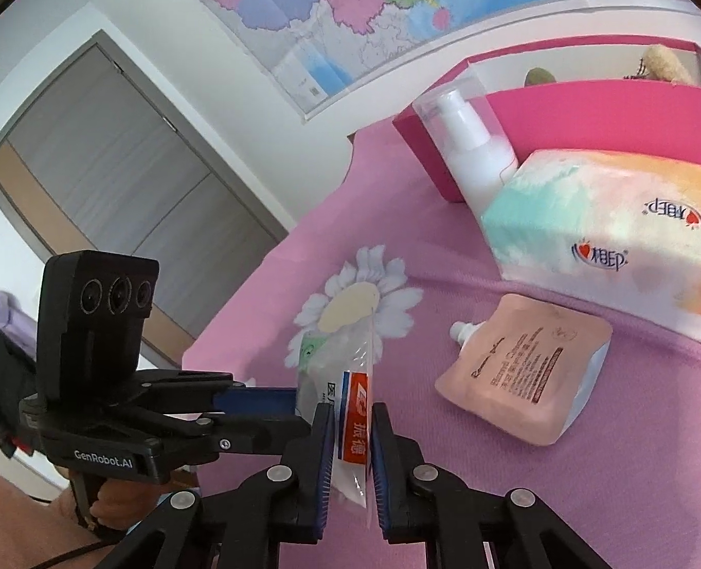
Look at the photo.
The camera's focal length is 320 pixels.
Does the soft tissue pack @ [607, 268] fall at a range of less than 3 inches from the camera? (yes/no)
no
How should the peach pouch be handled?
Gently, without squeezing it
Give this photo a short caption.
Grippers holding a small packet
How far into the scene is pixel [476, 313], counting from the camera?
7.1 inches
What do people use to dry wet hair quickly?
A hair dryer
Looking at this photo, what's the depth of the door @ [108, 175]?
40.8 inches
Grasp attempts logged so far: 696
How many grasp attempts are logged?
696 grasp attempts have been logged so far.
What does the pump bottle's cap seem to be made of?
Clear plastic
